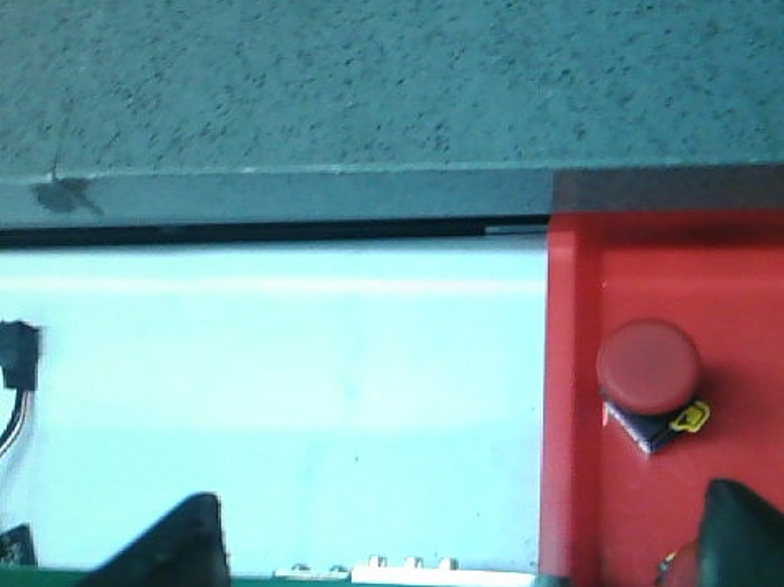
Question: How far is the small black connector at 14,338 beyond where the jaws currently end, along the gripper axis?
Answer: Estimated 12.2 inches.

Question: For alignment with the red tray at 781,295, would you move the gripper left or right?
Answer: Easy: right.

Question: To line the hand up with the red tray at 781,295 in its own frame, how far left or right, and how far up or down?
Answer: The in-plane displacement from the gripper axis to the red tray at 781,295 amounts to 5.7 inches to the right and 1.9 inches down.

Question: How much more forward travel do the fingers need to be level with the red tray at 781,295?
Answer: Close to 10.3 inches.

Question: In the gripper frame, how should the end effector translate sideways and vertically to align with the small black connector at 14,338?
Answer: It's 9.6 inches to the left and 3.5 inches down in the gripper's frame.

